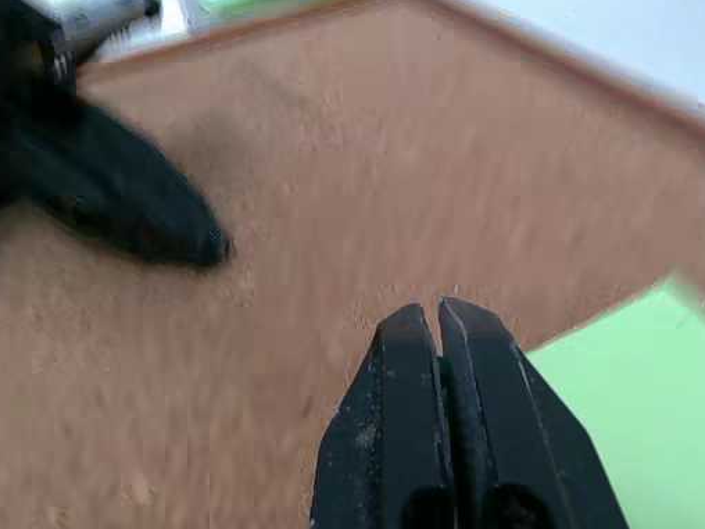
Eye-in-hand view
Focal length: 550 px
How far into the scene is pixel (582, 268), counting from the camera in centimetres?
14.7 centimeters
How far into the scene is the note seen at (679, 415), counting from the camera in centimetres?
11.2 centimeters
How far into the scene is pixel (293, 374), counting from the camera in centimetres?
13.1 centimeters
